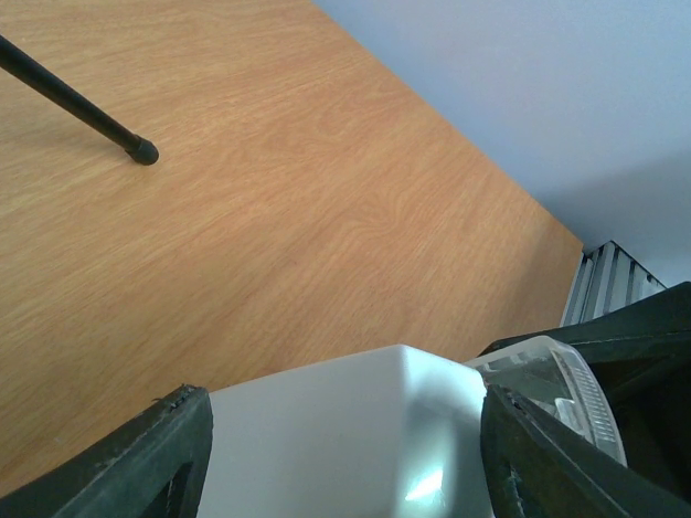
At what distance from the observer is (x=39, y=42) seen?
355mm

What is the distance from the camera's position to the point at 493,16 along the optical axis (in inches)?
21.04

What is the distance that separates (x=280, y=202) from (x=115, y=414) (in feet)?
0.686

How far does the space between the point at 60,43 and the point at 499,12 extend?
1.576 ft

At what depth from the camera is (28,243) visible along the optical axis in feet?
0.877

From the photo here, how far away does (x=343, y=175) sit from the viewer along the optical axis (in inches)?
17.26

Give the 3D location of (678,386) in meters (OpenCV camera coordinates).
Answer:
(0.123, 0.047, 0.160)

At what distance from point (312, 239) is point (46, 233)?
0.192 m

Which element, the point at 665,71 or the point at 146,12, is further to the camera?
the point at 665,71

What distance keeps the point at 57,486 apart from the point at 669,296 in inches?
6.73

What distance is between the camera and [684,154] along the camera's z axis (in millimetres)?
510

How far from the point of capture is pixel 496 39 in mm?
545

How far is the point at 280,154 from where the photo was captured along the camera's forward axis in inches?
16.29

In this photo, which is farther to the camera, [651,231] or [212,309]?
[651,231]

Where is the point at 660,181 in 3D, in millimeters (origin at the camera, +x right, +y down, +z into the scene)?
(396, -97, 540)

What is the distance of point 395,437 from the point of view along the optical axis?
0.303ft

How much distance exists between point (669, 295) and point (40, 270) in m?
0.319

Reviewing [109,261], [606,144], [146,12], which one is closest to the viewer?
[109,261]

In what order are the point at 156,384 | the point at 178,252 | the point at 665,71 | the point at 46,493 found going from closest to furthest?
the point at 46,493 → the point at 156,384 → the point at 178,252 → the point at 665,71

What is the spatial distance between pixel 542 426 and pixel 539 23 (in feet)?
1.890

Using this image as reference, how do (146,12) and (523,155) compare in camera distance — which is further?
(523,155)

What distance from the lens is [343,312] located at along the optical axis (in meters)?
0.348

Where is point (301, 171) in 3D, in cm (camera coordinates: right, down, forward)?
(-4.2, -8.3, 41.3)
